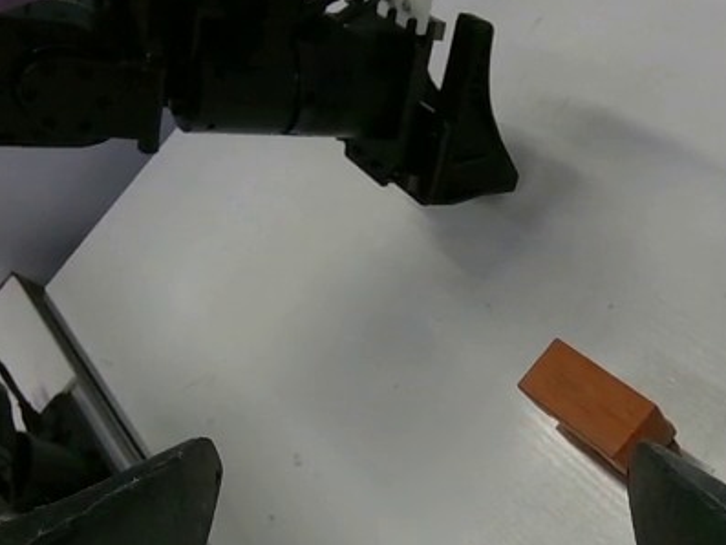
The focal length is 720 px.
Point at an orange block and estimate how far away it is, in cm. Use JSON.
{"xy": [593, 399], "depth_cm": 31.5}
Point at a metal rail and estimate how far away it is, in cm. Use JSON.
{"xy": [114, 419], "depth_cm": 57.4}
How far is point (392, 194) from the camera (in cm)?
52.7
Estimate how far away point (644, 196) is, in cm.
43.0
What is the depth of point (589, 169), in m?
0.455
